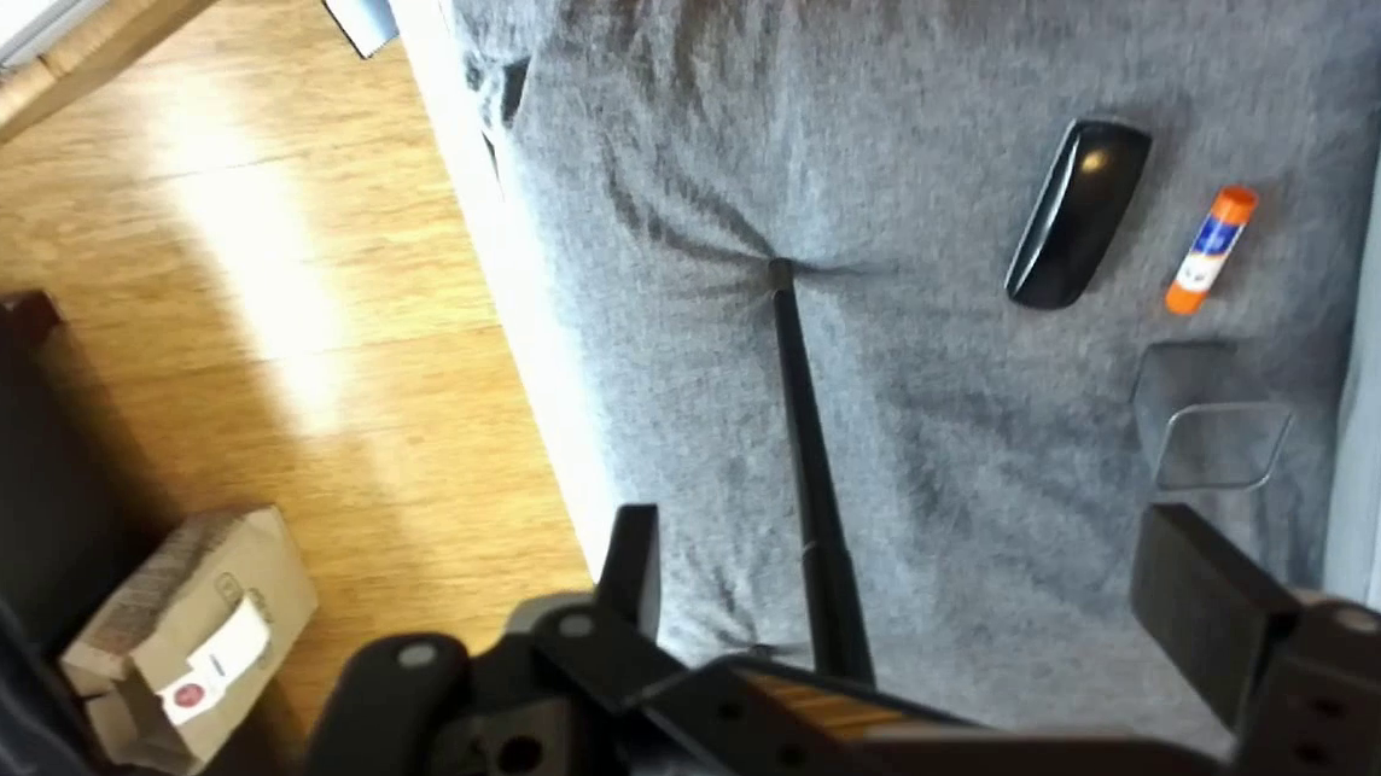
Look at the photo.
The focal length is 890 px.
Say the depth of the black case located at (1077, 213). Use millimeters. 682 mm.
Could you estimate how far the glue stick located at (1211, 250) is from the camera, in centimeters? 70.0 cm.
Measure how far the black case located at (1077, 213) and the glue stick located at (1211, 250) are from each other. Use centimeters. 11.7 cm.
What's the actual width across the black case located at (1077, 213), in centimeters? 6.7 cm.
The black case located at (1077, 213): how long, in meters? 0.154 m.
